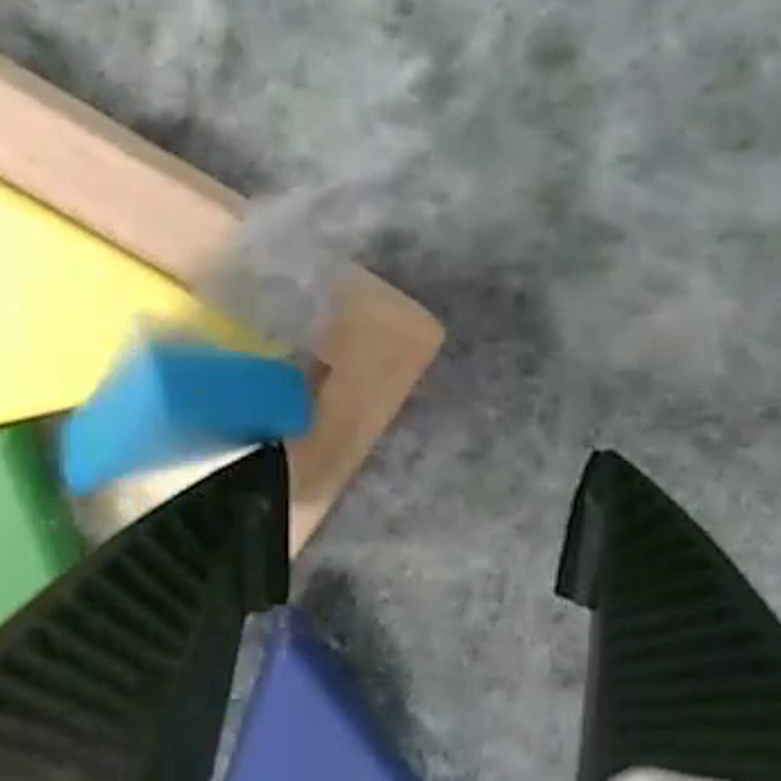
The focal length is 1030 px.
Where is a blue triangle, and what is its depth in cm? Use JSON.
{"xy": [185, 400], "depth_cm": 10.7}
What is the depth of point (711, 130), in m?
0.120
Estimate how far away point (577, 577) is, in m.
0.111
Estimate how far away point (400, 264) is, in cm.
12.6
